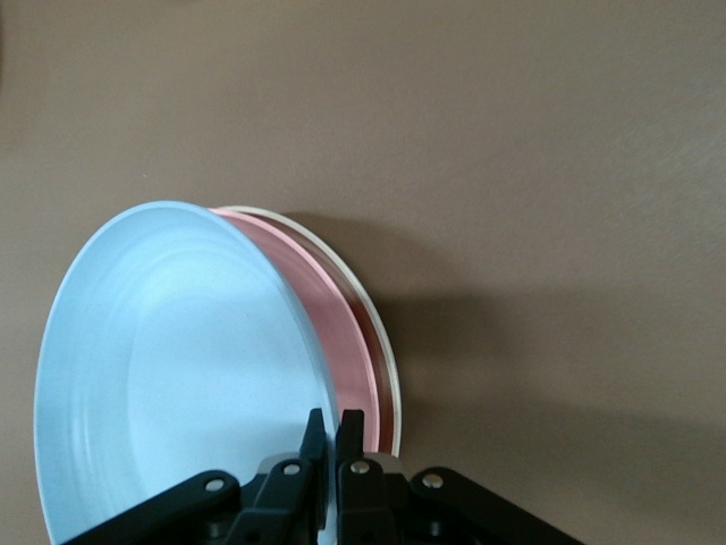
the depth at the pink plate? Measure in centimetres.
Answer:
Somewhere near 19.1 cm.
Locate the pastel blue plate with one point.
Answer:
(171, 363)
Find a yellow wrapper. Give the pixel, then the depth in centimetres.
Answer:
I can't answer that: there isn't a yellow wrapper in the photo.
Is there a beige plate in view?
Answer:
Yes
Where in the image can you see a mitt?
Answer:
I can't answer that: there isn't a mitt in the photo.
